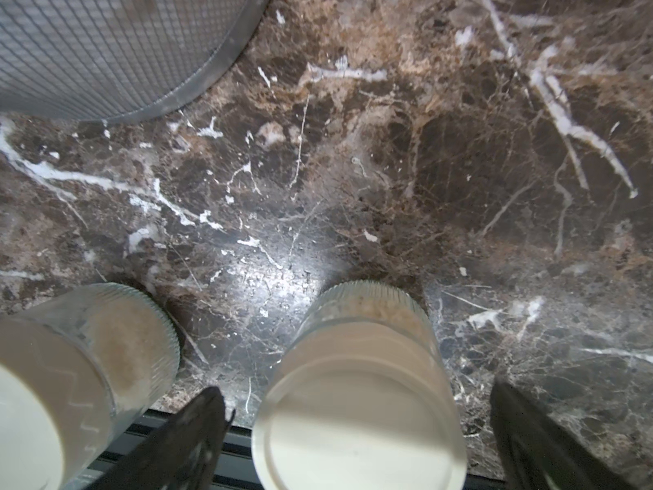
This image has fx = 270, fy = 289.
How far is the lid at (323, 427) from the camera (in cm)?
9.6
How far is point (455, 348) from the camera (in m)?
0.17
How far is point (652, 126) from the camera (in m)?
0.14
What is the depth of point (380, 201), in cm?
15.5
